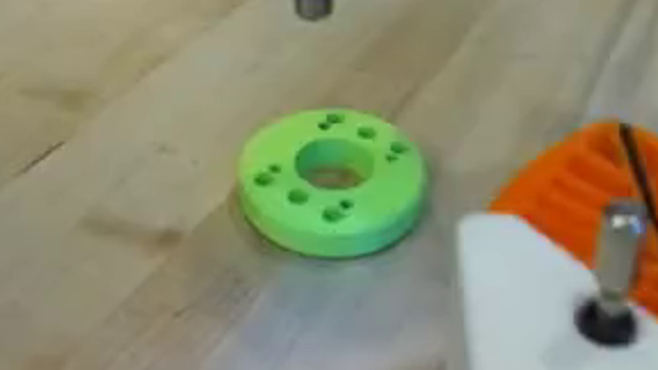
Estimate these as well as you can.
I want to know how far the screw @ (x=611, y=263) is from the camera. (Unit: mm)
Depth: 111 mm.
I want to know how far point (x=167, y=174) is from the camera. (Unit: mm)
Depth: 419 mm.
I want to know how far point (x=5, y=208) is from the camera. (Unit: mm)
Depth: 398 mm.
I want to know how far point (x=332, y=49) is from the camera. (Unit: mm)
Depth: 507 mm.
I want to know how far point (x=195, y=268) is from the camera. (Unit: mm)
Depth: 375 mm.
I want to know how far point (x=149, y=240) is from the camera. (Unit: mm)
Depth: 386 mm.
